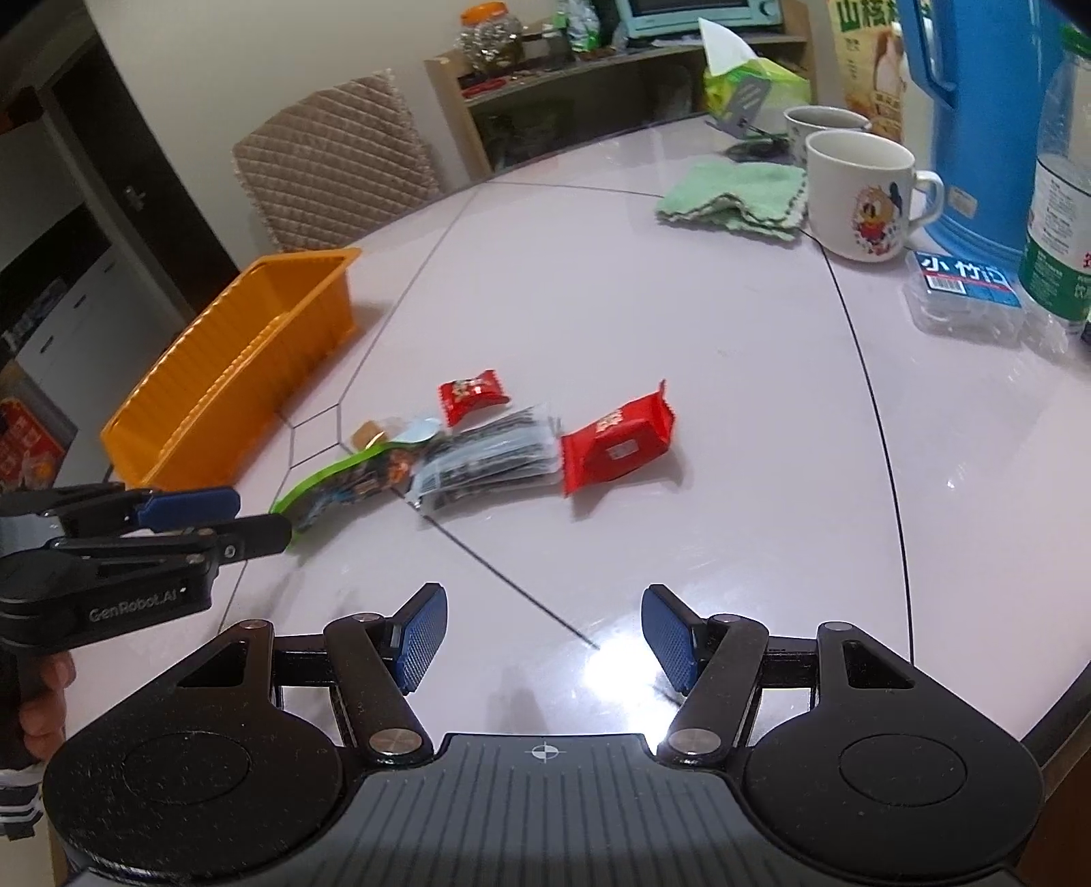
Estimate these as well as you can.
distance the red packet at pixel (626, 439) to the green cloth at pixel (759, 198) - 0.269 m
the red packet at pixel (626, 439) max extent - 0.060 m
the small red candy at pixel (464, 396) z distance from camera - 0.306 m
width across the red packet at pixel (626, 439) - 0.031 m
